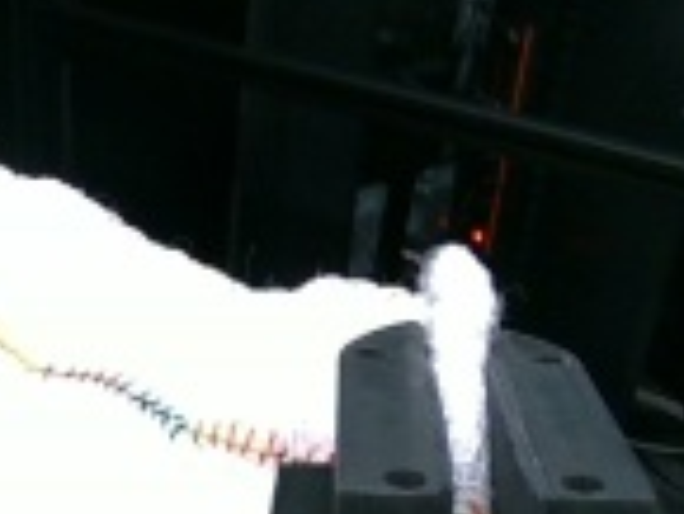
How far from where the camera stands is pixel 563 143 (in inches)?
39.30

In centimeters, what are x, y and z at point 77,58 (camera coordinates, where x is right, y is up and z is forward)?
(-34.9, 25.9, 141.2)

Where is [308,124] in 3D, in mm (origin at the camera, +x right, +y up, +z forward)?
(-45, 181, 1480)

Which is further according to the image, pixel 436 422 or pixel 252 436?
pixel 252 436

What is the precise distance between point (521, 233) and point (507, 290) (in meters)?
0.119

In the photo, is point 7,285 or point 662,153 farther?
point 662,153

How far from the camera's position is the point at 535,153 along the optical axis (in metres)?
1.018

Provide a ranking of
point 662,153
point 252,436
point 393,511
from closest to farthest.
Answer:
1. point 393,511
2. point 252,436
3. point 662,153

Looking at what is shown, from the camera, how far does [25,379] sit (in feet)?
0.481

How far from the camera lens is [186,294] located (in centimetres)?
15.1

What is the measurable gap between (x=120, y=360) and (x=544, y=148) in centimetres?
90.4

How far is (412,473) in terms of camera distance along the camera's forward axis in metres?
0.079

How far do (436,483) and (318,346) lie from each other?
0.186 feet

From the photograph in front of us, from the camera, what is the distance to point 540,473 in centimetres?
7.9

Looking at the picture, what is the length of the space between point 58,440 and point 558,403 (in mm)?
78

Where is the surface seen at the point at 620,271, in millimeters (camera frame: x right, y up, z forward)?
(427, -24, 1567)

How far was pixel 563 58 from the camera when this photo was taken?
1.832 meters

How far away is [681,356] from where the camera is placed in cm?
192.9

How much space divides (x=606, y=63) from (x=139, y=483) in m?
1.644

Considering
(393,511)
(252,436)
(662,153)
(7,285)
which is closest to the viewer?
(393,511)

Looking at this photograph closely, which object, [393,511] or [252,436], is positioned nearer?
[393,511]

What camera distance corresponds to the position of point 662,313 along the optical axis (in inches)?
57.10
